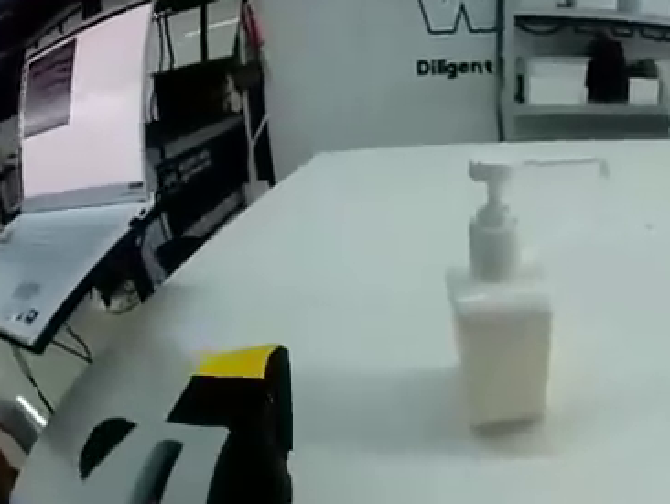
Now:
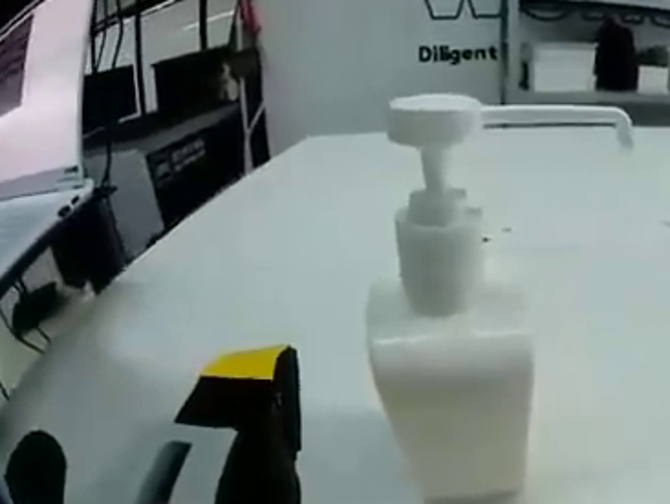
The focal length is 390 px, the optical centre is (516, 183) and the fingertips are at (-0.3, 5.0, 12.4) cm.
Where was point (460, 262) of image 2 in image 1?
[507, 250]
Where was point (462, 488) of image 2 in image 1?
[502, 412]
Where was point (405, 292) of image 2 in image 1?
[472, 268]
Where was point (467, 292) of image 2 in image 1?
[511, 268]
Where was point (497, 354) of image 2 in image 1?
[530, 304]
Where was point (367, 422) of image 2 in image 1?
[421, 376]
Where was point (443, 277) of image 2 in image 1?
[497, 259]
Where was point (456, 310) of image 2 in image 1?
[505, 278]
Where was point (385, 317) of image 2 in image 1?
[461, 283]
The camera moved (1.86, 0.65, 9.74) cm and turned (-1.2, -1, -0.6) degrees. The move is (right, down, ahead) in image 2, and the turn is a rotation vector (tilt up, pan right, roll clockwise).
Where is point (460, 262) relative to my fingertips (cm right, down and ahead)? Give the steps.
Match in image 1: (507, 250)
Lens distortion: small
With the camera's turn undone = (507, 250) rotated by (1.2, 1, 0.6) degrees = (513, 242)
Parallax in x = 513 - 460 = 53 px
Pixels from centre = 513 - 516 = -3 px
Depth = (focal length * move right - pixels from centre * move ahead) / parallax = (390 * 1.86 - (-3) * 9.74) / 53 = (725.4 - (-29.22)) / 53 = 754.62 / 53 = 14.2 cm
Right of the camera = (x - centre x) * depth / focal length = (460 - 516) * 14.2 / 390 = -2.0 cm
Down from the camera = (y - centre y) * depth / focal length = (262 - 183) * 14.2 / 390 = 2.9 cm
Offset = (right, down, depth) - fingertips = (-2.0, 2.9, 14.2) - (-0.3, 5.0, 12.4) = (-1.7, -2.1, 1.8) cm
Between the fingers? no
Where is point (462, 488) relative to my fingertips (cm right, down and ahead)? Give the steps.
Match in image 1: (502, 412)
Lens distortion: too large to triangulate
Depth ≈ 15.0 cm
Right of the camera ≈ -2.8 cm
Down from the camera ≈ 15.4 cm
Offset = (right, down, depth) - fingertips = (-2.8, 15.4, 15.0) - (-0.3, 5.0, 12.4) = (-2.5, 10.4, 2.6) cm
Between the fingers? no
